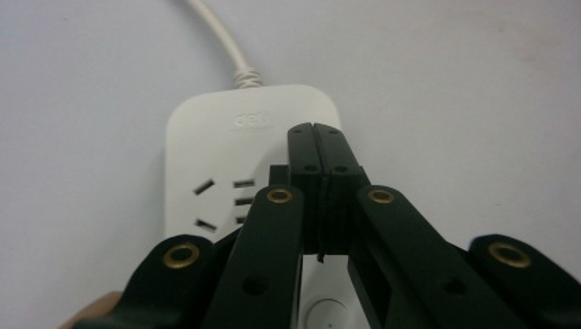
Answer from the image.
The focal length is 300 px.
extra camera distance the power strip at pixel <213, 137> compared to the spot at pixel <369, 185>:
3.4 centimeters
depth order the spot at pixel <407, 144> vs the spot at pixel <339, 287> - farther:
the spot at pixel <407, 144>
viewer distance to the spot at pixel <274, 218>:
6.9 centimeters
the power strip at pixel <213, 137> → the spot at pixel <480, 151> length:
13.0 centimeters
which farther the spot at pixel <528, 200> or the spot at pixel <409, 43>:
the spot at pixel <409, 43>
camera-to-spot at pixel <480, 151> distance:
14.8 centimeters
